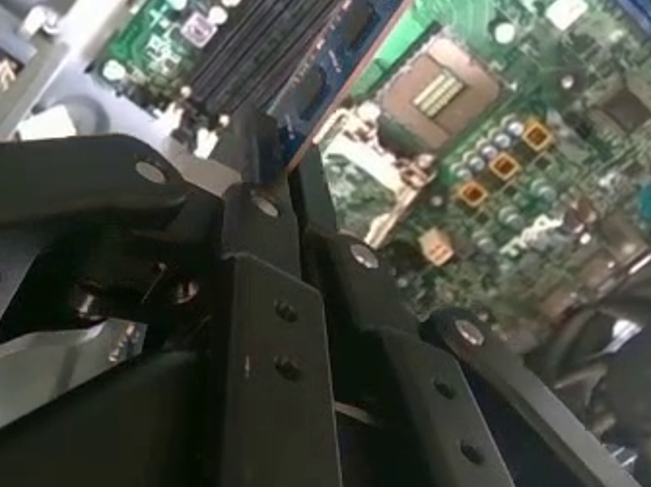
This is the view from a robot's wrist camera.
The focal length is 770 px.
What depth would a depth sensor at the camera report for point <515, 187>? Round it. Say it as you would aloud.
Answer:
Thirty-five centimetres.
As seen in the photo, which lies farther from the camera: point <206, 45> or point <249, 383>?
Answer:
Point <206, 45>.
What distance is point <521, 323> from the camera at? Round it. Say it as you would aloud.
Answer:
Thirty-nine centimetres.
Compute the depth of point <473, 179> in camera coordinates. Round it. Say it as you would aloud.
Answer:
Thirty-five centimetres.
Work out how far point <473, 179> is from point <480, 299>. Round it. Say it as you would aloud.
Answer:
Seven centimetres.
point <57, 245> further than 20 centimetres from cam
Return a boolean.
Answer:
False
